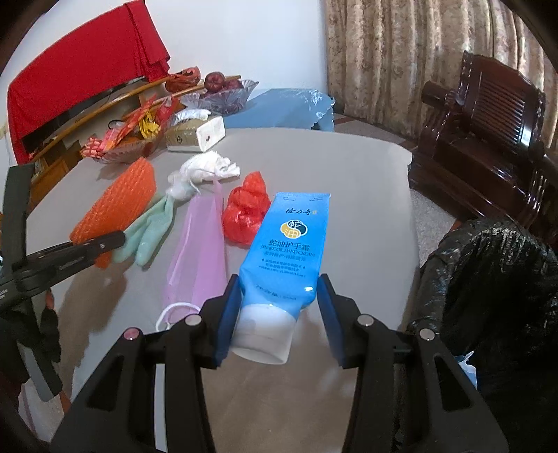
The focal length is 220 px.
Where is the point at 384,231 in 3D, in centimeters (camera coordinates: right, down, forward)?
(11.2, 0.4, 21.2)

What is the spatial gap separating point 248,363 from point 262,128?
459mm

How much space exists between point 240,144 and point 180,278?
0.984ft

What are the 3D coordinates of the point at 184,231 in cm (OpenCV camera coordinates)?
(-11.4, 0.4, 23.8)

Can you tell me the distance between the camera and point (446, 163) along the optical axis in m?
0.781

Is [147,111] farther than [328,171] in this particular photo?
Yes

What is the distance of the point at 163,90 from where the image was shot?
44.92 inches

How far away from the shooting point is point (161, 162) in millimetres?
398

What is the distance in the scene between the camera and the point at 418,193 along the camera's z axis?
1002 mm

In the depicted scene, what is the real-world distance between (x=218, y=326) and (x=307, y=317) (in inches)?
4.06

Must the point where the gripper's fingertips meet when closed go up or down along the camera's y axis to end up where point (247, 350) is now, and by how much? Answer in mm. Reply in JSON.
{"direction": "down", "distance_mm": 18}

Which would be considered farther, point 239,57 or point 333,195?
point 239,57

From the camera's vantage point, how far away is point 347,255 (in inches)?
7.75

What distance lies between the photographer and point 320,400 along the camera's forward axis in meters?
0.112

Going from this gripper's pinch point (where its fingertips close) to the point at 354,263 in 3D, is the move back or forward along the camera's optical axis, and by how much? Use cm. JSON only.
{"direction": "forward", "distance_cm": 6.1}

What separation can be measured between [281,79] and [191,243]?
7.091 feet

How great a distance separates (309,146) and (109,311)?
0.391m

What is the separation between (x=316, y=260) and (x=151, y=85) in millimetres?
1396

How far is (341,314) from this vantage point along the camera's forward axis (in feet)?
0.264

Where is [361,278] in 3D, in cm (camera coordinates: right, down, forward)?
(7.3, 4.5, 17.8)

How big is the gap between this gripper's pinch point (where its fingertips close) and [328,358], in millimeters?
68

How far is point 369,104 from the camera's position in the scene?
1702mm

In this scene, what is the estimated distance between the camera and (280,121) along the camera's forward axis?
512 mm

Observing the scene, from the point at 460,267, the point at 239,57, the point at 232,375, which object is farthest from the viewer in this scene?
the point at 239,57

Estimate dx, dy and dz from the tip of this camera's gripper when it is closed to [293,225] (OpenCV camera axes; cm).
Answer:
(0.8, -3.8, 1.5)

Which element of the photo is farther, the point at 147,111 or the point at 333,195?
the point at 147,111

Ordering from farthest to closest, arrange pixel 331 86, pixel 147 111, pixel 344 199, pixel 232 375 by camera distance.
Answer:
pixel 331 86 → pixel 147 111 → pixel 344 199 → pixel 232 375
